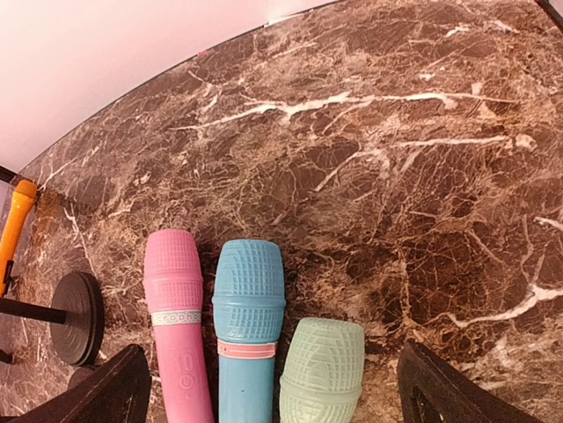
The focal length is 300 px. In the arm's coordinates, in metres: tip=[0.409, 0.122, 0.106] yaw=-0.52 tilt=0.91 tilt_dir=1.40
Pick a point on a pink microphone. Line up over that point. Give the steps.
Pink microphone: at (172, 282)
Spot straight below the gripper: (317, 354)
Error right in the image ≈ -0.098 m
Error up in the image ≈ 0.043 m
Image right, in the arm's axes = (cos(yaw), sin(yaw)) = (cos(-0.52), sin(-0.52)) = (0.868, -0.497)
Image up, in the arm's axes = (-sin(yaw), cos(yaw)) = (0.497, 0.868)
Move = error right * image right + error up * image up = -0.098 * (0.868, -0.497) + 0.043 * (0.497, 0.868) = (-0.064, 0.086) m
Target = tip + move = (0.409, 0.122) + (-0.064, 0.086) = (0.345, 0.208) m
Length of the move = sqrt((-0.064)^2 + 0.086^2) = 0.107 m
Lined up to begin with (within 0.02 m)? 0.107 >= 0.02, so no
